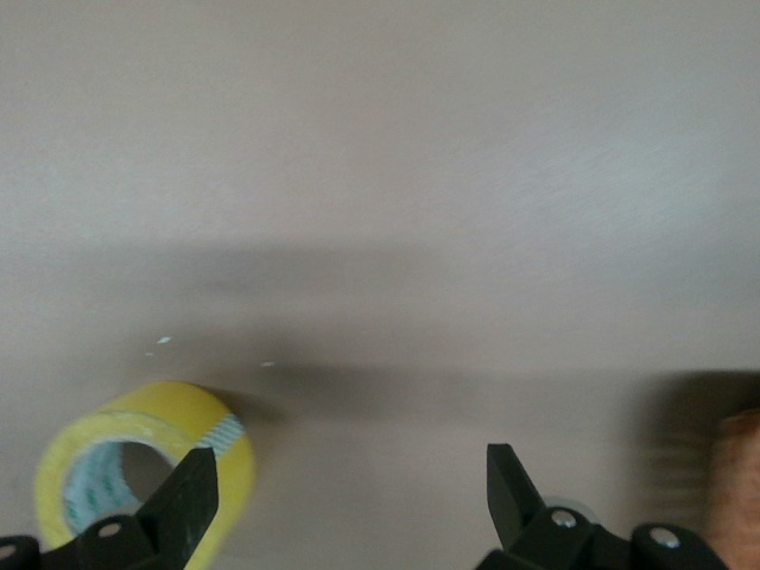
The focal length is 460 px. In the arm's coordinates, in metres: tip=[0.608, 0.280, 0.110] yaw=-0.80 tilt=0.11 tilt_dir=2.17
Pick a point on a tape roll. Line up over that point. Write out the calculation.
Tape roll: pixel (175, 418)
Spot straight below the gripper: (383, 370)
Offset right in the image ≈ -0.097 m
Offset up in the image ≈ -0.010 m
Image right, in the arm's axes = (cos(yaw), sin(yaw)) = (cos(-0.80), sin(-0.80)) = (0.697, -0.717)
Image up, in the arm's axes = (-sin(yaw), cos(yaw)) = (0.717, 0.697)
Move = offset right × image right + offset up × image up = -0.097 × (0.697, -0.717) + (-0.010) × (0.717, 0.697) = (-0.075, 0.063) m
Goal = tip + move = (0.608, 0.280) + (-0.075, 0.063) = (0.533, 0.343) m
Length of the move = √((-0.075)² + 0.063²) = 0.098 m
Lined up before the move (within 0.02 m)? 0.098 ≥ 0.02, so no
